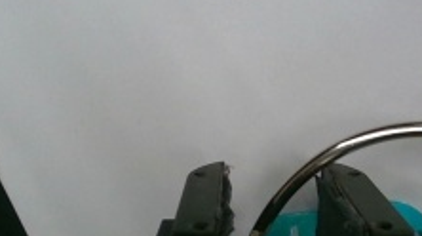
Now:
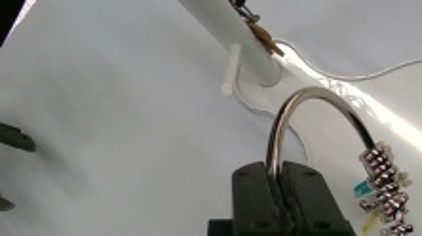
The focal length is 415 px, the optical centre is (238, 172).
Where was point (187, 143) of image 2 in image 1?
out of view
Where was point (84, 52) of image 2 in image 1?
out of view
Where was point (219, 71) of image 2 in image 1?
out of view
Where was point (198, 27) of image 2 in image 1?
out of view
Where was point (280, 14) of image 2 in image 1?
out of view
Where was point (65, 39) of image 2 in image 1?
out of view
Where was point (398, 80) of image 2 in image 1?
out of view
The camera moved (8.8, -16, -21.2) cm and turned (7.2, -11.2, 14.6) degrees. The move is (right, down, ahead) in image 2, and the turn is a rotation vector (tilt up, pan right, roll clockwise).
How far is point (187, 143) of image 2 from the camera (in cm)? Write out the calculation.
Same point in image 1: out of view, so can't triangulate
Depth by eye ≈ 35.4 cm
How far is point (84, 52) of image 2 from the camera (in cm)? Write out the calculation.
Same point in image 1: out of view, so can't triangulate
Depth by eye ≈ 41.6 cm
